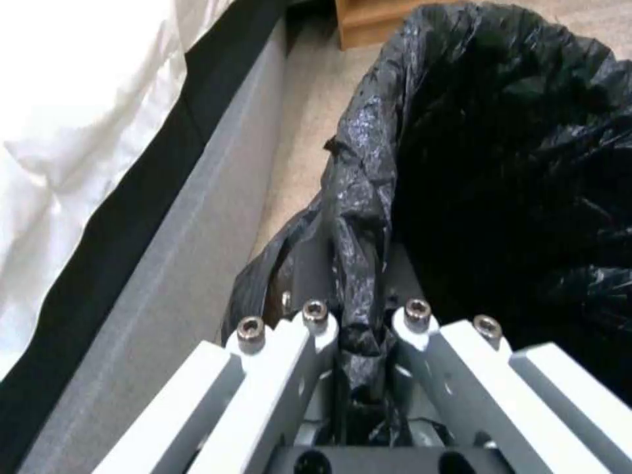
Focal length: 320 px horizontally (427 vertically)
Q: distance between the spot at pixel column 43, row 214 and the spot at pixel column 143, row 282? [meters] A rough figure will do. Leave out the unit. 0.15
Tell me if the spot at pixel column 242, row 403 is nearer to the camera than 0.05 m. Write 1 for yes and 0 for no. 0
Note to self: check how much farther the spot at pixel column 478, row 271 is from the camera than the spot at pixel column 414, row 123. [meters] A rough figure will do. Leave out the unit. 0.05
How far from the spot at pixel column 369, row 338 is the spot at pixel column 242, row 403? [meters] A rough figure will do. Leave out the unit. 0.04
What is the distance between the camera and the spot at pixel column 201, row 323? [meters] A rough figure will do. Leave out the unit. 0.51
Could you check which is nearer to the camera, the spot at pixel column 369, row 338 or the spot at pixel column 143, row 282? spot at pixel column 369, row 338
